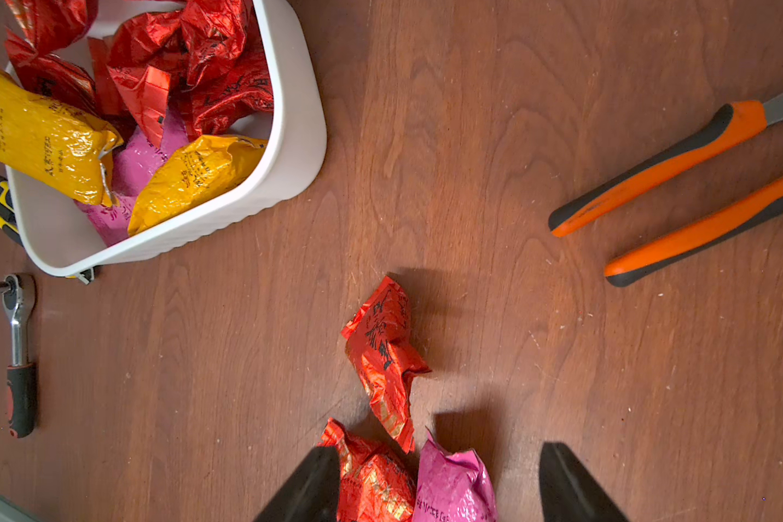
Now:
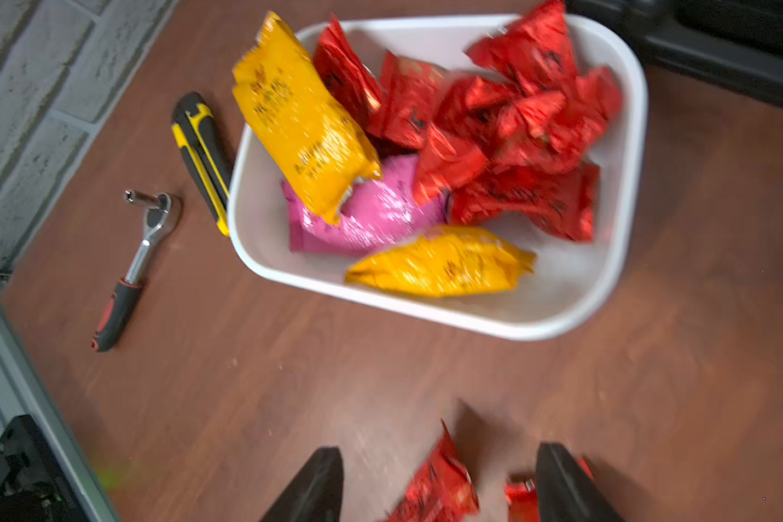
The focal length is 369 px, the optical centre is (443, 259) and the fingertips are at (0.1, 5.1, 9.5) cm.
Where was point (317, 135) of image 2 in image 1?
[42, 132]
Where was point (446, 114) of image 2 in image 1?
[133, 56]
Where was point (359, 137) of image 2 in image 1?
[80, 116]
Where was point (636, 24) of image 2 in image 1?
out of view
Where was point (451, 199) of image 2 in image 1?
[188, 128]
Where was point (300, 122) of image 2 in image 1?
[23, 129]
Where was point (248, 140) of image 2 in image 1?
[11, 175]
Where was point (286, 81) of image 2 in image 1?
out of view
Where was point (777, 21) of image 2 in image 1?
out of view
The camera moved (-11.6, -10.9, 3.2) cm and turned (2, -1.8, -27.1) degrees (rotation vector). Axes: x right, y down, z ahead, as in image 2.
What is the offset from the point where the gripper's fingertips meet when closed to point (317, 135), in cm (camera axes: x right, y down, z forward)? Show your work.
Match in image 1: (42, 132)
Lens distortion: small
Corrected for the turn = (42, 132) rotated by (-2, 1.8, 27.1) degrees = (166, -8)
Disparity in x = 166 - 317 = -151 px
Pixels from centre = 166 - 443 = -277 px
Depth = (focal length * move right - pixels from centre * move ahead) / disparity = (369 * (-11.6) - (-277) * 3.2) / (-151) = (-4280.4 - (-886.4)) / (-151) = -3394 / (-151) = 22.5 cm
Right of the camera: about -7.6 cm
Down from the camera: about -7.0 cm
From the fingertips = (right, down, depth) - fingertips = (-7.6, -7.0, 22.5) - (0.1, 5.1, 9.5) = (-7.7, -12.1, 13.0) cm
Between the fingers? no
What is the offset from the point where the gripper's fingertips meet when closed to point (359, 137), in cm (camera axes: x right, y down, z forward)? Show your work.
Match in image 1: (80, 116)
Lens distortion: small
Corrected for the turn = (80, 116) rotated by (-2, 1.8, 27.1) degrees = (205, -6)
Disparity in x = 205 - 359 = -154 px
Pixels from centre = 205 - 443 = -238 px
Depth = (focal length * move right - pixels from centre * move ahead) / disparity = (369 * (-11.6) - (-238) * 3.2) / (-154) = (-4280.4 - (-761.6)) / (-154) = -3518.8 / (-154) = 22.8 cm
Right of the camera: about -5.2 cm
Down from the camera: about -7.0 cm
From the fingertips = (right, down, depth) - fingertips = (-5.2, -7.0, 22.8) - (0.1, 5.1, 9.5) = (-5.3, -12.1, 13.3) cm
Between the fingers? no
